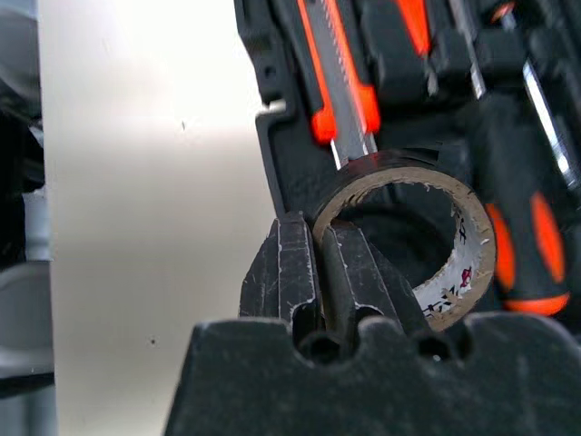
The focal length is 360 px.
What is the direct line distance between point (238, 165) and point (46, 84) in cm?

About 10.7 cm, straight-line.

camera-to-point (29, 374) minus camera-to-point (333, 47) in cm?

About 11.2 cm.

Can you tell if point (119, 361) is closer to the camera than point (46, 84)? True or false?

true

Quick one: depth of point (238, 165) in cm?

Somewhere near 17.0 cm.

What's the depth to point (309, 185) in cm?

Close to 14.6 cm.

Point (265, 371): less than 10 cm from camera? True or false?

true

Length of the straight line joining point (119, 361) and point (29, 374) in cm?

approx 17.3 cm

